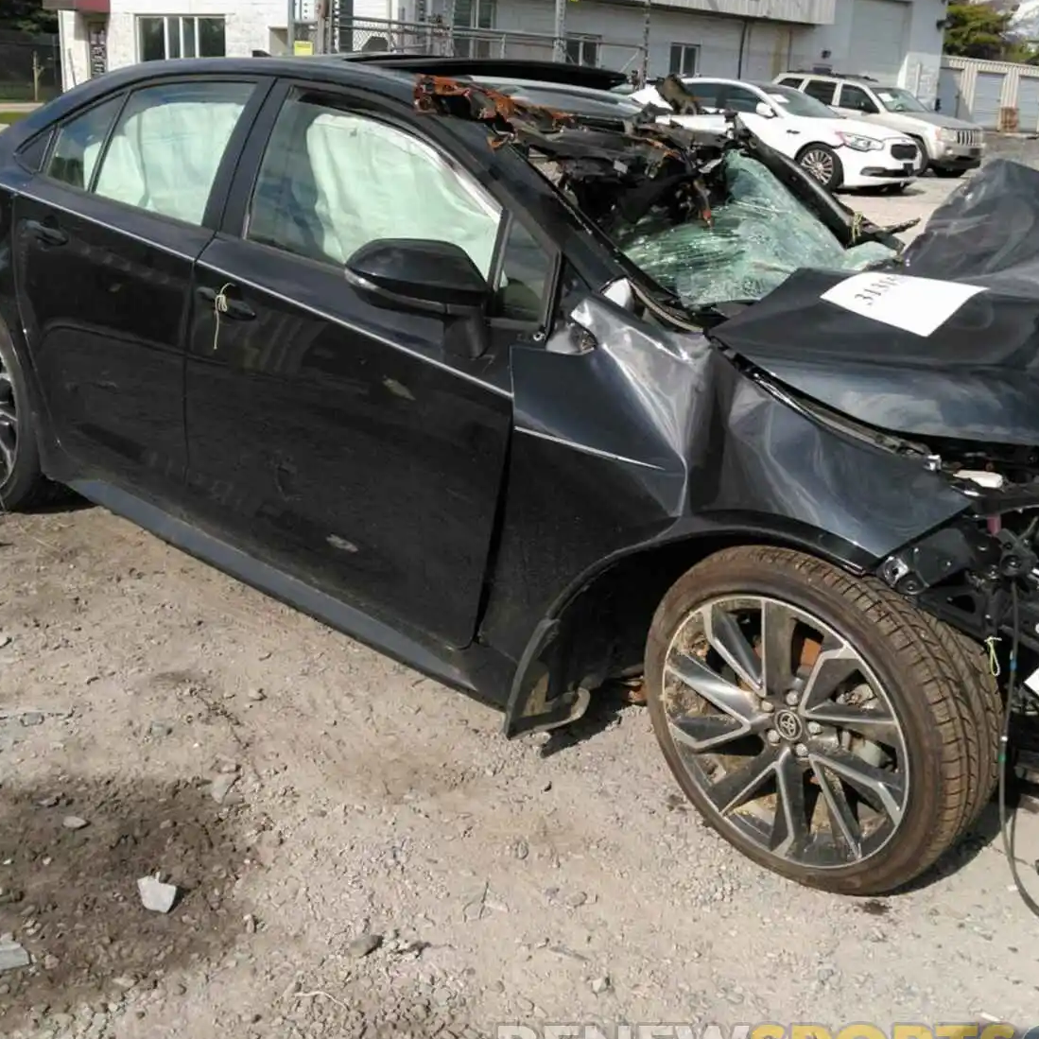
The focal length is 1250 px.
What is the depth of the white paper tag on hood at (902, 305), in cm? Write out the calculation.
Endpoints: (821, 296), (984, 290)
Physical size ≈ 37.1 cm
Apparent size = √((984 − 821)² + (296 − 290)²) = 163 px
Depth = focal length × physical size / apparent size = 1250 × 37.1 / 163 = 284.5 cm
